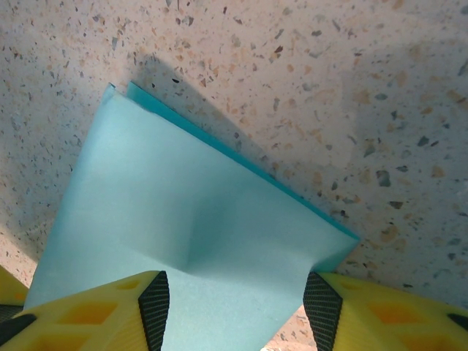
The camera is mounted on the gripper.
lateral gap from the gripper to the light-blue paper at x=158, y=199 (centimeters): left by 3.0
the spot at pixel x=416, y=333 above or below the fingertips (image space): below
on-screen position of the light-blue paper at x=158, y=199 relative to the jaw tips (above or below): above
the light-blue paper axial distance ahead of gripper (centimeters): 2.2
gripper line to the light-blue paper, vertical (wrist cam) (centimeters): up by 1.9
